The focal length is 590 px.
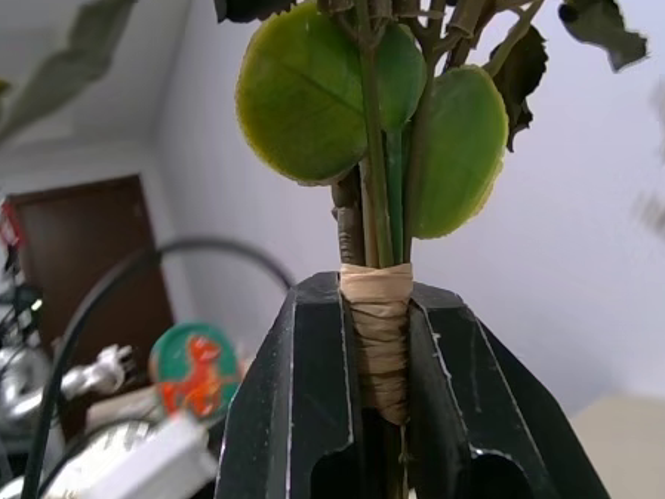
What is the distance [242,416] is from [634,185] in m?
0.733

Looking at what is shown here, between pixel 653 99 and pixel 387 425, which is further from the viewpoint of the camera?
pixel 653 99

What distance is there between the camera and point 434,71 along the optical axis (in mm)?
94

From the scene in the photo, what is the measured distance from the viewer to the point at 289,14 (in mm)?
84

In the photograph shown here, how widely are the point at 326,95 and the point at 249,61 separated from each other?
13mm

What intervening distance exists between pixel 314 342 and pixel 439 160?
0.118ft

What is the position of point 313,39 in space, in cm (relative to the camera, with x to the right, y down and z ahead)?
(-0.3, -3.0, 8.2)

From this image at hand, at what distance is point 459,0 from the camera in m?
0.095

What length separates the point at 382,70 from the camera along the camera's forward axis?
0.085 m

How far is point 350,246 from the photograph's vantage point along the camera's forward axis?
91 mm

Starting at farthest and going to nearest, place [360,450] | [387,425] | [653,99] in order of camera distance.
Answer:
[653,99] > [387,425] > [360,450]

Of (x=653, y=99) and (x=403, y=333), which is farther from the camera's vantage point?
(x=653, y=99)

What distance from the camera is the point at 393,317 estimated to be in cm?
8.4

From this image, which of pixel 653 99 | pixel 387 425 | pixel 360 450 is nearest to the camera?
pixel 360 450

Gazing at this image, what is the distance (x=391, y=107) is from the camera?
0.086m

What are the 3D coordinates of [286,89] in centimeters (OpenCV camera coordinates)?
(-0.7, -2.3, 8.3)

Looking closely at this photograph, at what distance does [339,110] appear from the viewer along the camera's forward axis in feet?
0.275

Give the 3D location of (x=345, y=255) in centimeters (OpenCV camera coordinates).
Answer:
(0.2, 0.1, 9.2)

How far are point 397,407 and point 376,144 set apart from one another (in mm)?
38

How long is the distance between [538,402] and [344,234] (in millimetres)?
38

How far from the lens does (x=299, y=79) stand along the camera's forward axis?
8.2 centimetres

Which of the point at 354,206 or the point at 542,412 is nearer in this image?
the point at 542,412
